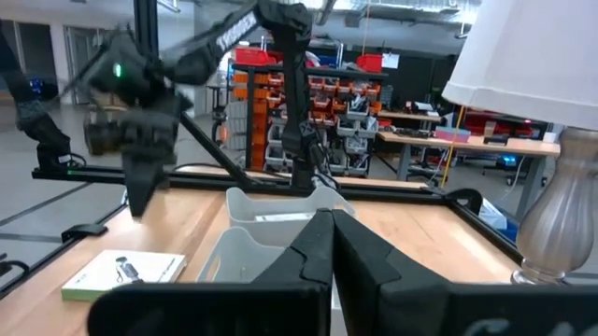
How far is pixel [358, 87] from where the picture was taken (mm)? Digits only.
2177

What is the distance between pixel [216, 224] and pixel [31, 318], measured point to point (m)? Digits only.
0.280

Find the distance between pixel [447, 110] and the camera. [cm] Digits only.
360.9

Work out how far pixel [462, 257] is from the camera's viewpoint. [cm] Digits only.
52.1

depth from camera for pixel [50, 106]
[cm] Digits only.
66.1

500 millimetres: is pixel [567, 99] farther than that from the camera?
no

